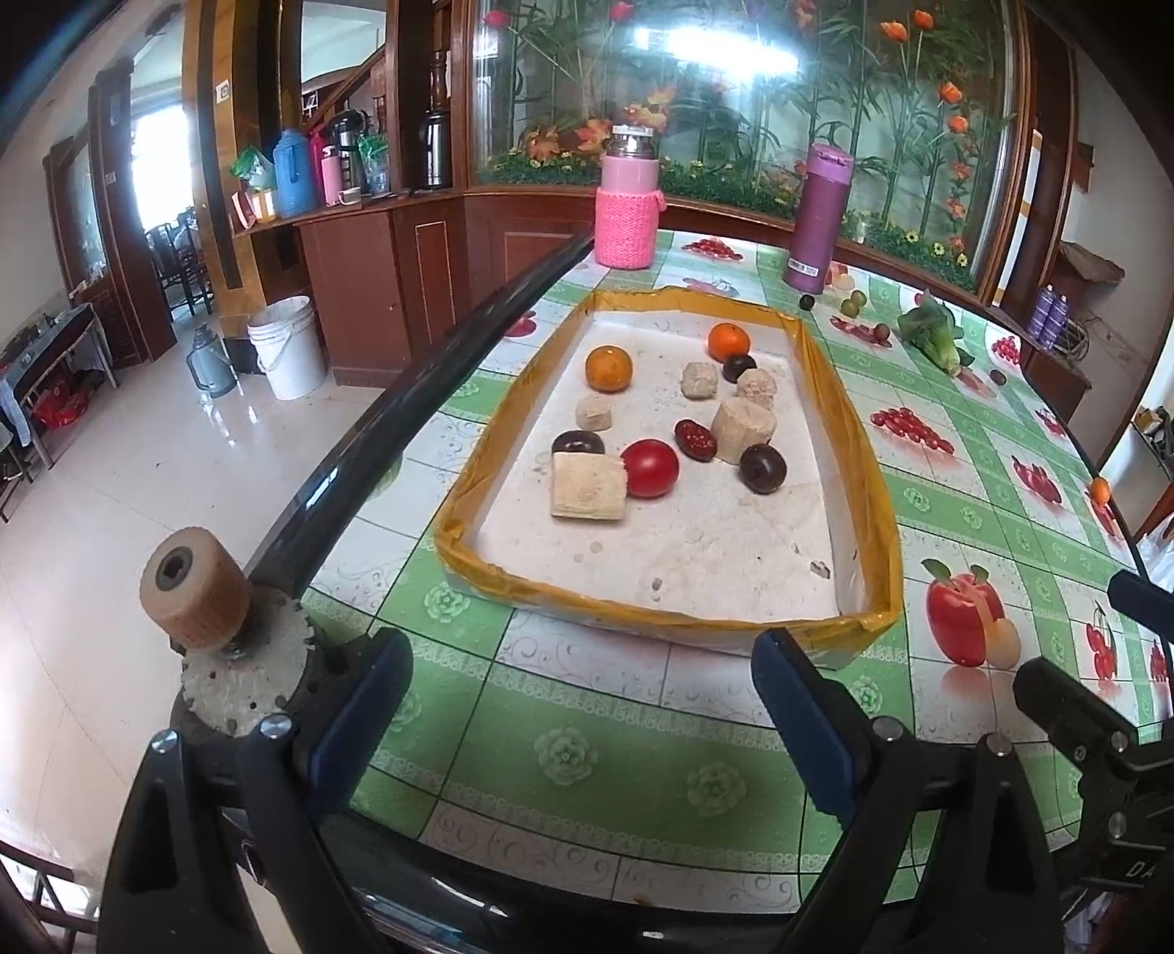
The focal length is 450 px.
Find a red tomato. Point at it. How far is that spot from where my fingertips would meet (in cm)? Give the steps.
Where the fingertips would meet: pixel (579, 623), depth ≈ 13.1 cm
Red tomato: pixel (650, 461), depth ≈ 22.0 cm
Ahead = object depth - fingertip depth = 22.0 - 13.1 = 8.9 cm
Right of the fingertips ≈ 3.5 cm
Down from the fingertips ≈ -5.6 cm
Distance = √(ahead² + right² + down²) = √(8.9² + 3.5² + (-5.6)²) = 11.1 cm
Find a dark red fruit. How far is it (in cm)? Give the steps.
Position in the image: (695, 439)
Edge pixels: (674, 429), (715, 452)
Span in pixels = √((715 - 674)² + (452 - 429)²) = 47 px
True span ≈ 2.7 cm
Distance from the camera = focal length × true span / span in pixels = 450 × 2.7 / 47 = 25.9 cm
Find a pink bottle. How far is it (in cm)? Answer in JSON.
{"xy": [629, 203], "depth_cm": 43.0}
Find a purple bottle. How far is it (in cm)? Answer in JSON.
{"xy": [829, 166], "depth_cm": 38.4}
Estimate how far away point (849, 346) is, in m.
0.402
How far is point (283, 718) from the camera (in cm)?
6.6
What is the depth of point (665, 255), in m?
0.562
